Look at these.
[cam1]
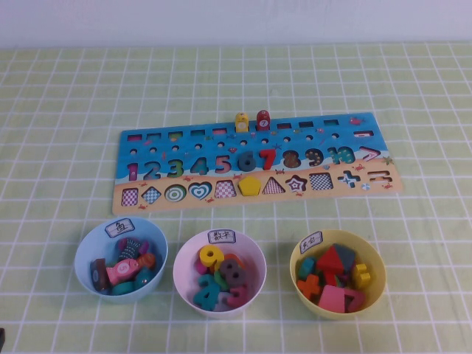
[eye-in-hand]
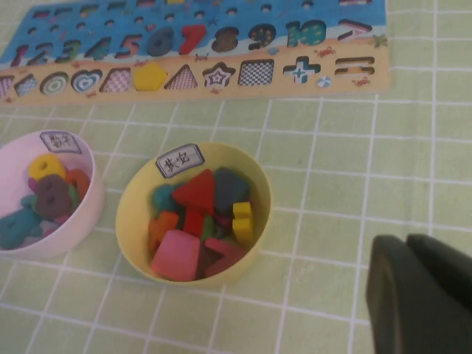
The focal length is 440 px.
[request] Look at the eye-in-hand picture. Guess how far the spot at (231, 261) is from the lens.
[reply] ~12.8 in.
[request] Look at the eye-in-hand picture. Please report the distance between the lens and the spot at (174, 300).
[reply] ~13.1 in.
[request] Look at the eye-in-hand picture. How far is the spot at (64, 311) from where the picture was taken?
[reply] ~13.7 in.
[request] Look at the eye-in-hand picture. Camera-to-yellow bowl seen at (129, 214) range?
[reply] ~13.9 in.
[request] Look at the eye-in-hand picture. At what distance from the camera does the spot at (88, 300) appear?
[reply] ~13.6 in.
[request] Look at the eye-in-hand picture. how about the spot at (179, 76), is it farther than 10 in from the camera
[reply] Yes.
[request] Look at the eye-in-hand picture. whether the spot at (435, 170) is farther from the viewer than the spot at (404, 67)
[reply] No.
